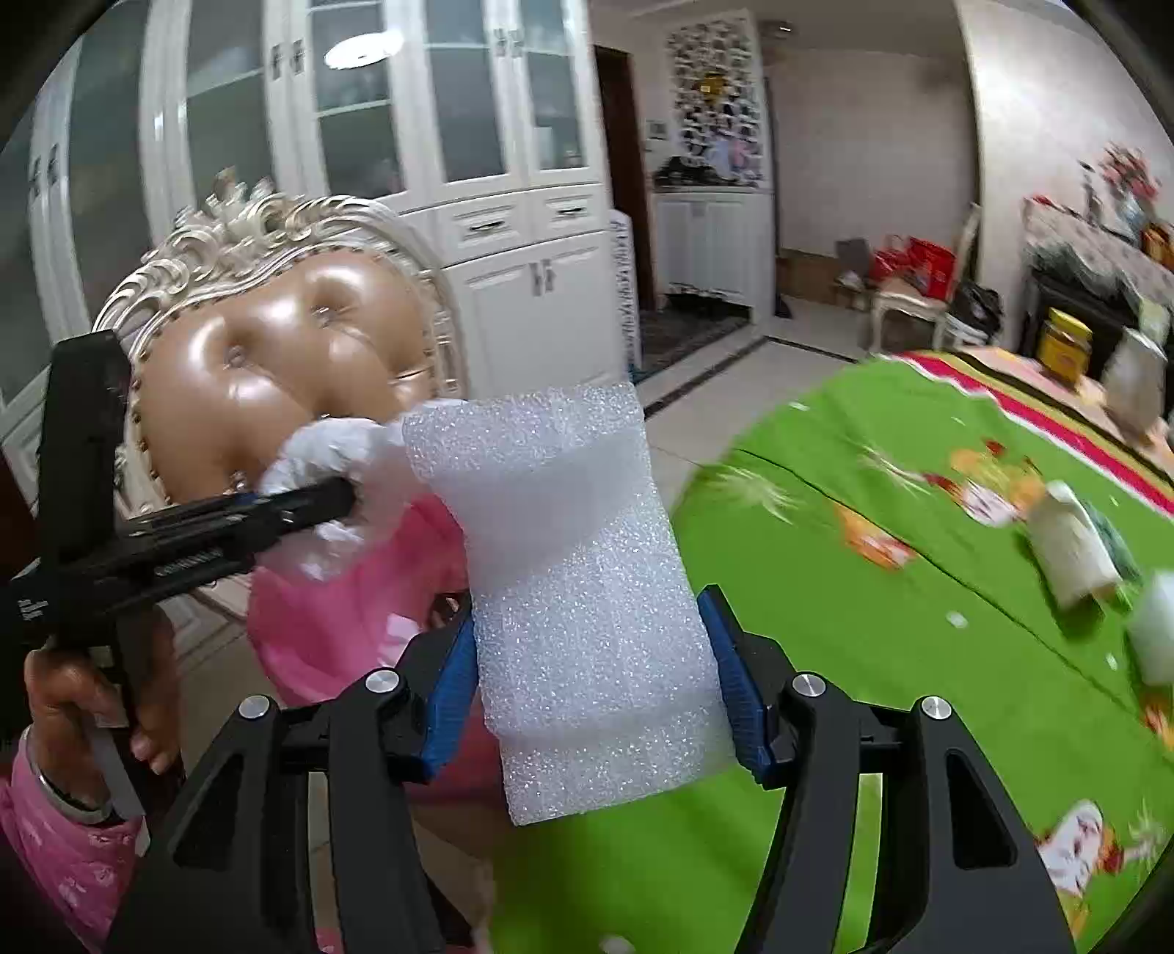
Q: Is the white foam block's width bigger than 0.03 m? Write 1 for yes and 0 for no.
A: 1
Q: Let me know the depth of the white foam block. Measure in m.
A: 0.100 m
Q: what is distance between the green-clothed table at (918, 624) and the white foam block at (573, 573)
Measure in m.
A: 0.213 m
